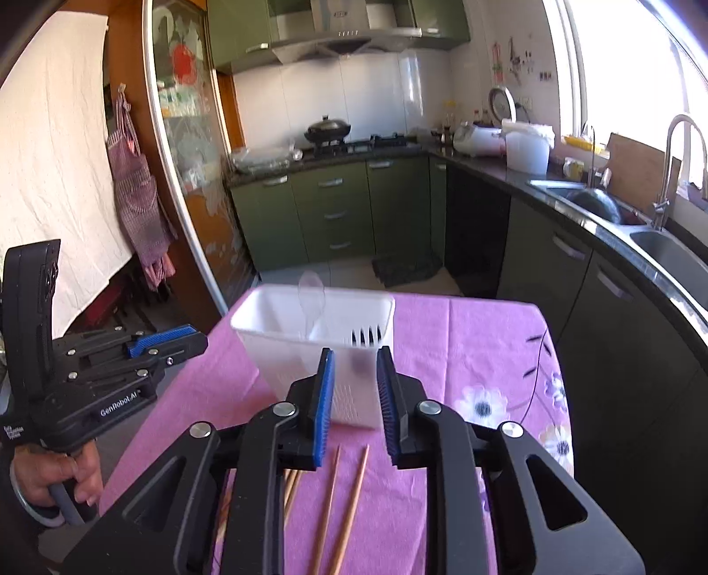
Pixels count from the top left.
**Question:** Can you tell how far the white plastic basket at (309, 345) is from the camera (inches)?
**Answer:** ~8.2 in.

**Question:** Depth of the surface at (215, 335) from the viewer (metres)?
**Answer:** ~0.459 m.

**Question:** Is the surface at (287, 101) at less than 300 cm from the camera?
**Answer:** Yes.

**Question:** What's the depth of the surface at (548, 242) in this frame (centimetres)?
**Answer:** ~63.3 cm.

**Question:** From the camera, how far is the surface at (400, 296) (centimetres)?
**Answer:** ~48.2 cm.

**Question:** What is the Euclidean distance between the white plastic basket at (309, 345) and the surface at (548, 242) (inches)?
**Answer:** ~30.0 in.

